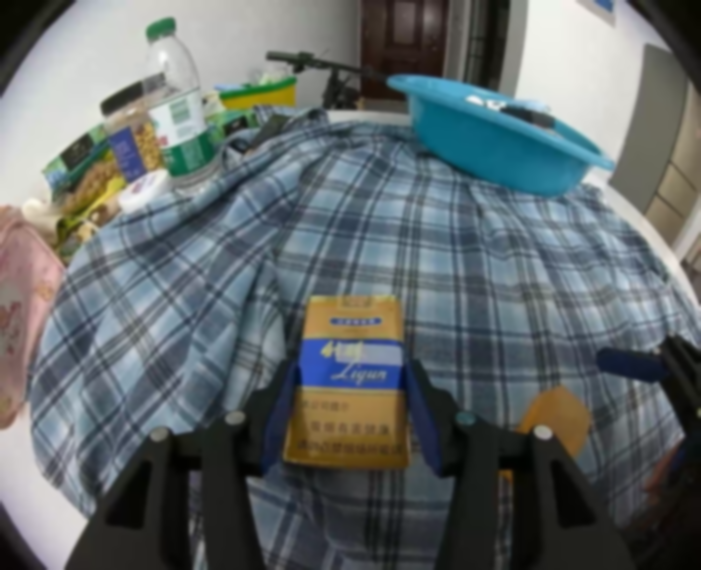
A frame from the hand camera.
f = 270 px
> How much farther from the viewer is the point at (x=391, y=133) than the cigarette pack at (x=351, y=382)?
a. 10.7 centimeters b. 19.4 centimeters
b
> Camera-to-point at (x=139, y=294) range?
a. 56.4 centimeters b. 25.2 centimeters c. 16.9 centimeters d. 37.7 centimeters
c
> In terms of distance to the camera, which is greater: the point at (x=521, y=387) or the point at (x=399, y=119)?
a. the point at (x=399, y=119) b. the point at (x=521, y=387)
a
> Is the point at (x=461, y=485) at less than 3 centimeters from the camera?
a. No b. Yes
a
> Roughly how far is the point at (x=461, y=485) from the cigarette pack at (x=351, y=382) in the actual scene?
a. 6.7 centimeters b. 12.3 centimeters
a
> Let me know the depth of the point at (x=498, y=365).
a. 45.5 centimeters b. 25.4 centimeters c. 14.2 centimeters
c
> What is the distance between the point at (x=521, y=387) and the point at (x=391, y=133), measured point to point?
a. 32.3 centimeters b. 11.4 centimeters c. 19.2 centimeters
a
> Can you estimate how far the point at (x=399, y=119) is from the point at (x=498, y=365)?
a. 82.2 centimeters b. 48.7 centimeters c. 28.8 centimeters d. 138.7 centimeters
b
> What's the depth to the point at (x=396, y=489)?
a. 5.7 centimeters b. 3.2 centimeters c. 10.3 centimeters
c
